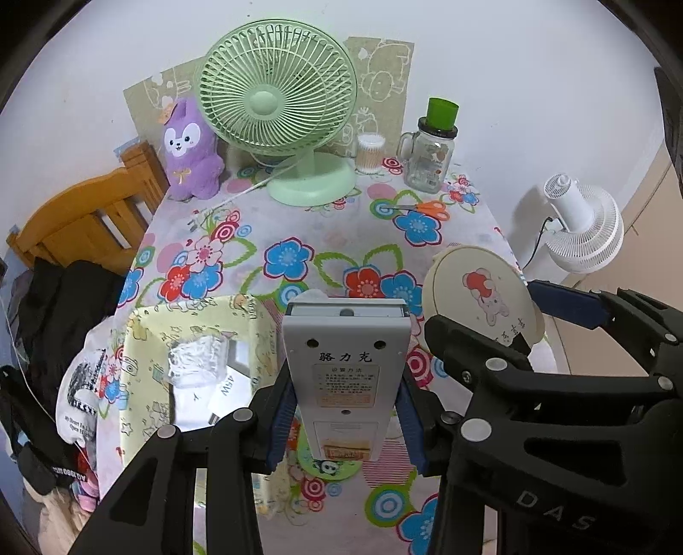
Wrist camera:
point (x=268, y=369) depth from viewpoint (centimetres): 23.0
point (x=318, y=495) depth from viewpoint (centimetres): 22.6
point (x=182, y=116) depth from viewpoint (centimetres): 34.2
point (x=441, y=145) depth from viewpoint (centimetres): 37.8
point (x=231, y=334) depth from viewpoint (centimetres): 28.0
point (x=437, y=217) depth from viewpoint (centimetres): 43.3
